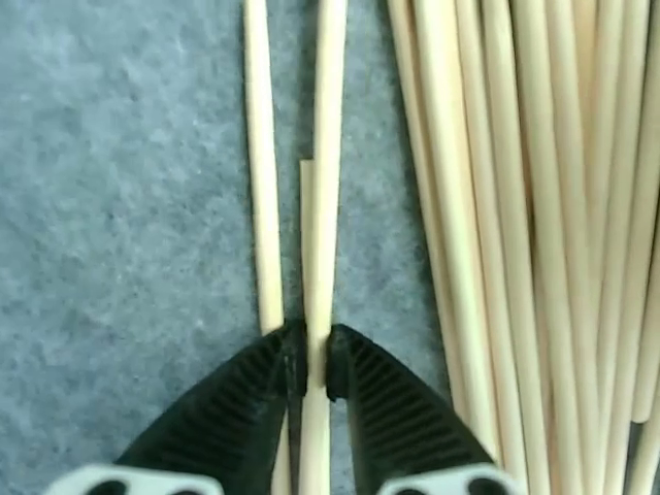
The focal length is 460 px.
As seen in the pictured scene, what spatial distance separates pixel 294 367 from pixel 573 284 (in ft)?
0.23

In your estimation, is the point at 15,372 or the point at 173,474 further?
the point at 15,372

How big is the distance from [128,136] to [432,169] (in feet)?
0.22

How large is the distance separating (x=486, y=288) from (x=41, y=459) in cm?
12.4

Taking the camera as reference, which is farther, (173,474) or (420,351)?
(420,351)

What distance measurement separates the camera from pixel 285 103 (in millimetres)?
102

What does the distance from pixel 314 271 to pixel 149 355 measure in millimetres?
47

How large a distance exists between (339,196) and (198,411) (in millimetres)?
55

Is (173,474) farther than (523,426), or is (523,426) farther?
(523,426)

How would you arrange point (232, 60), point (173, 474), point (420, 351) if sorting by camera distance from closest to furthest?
point (173, 474) → point (232, 60) → point (420, 351)

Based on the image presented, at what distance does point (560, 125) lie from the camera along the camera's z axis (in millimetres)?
104

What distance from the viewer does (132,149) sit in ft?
0.34

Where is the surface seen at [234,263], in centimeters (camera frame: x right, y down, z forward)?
(-2.6, 0.4, 11.1)

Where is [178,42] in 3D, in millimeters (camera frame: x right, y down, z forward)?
(-34, -43, 97)

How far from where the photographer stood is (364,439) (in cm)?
8.6

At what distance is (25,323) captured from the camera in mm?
112

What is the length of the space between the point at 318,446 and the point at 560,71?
105 millimetres

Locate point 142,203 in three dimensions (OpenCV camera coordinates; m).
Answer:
(-0.045, -0.010, 0.106)

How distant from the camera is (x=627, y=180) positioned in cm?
10.8

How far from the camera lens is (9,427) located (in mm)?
120

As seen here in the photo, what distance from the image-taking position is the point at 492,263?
0.11 m

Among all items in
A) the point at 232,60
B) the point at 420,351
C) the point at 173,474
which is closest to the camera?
the point at 173,474

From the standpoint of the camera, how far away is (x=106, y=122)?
0.10m
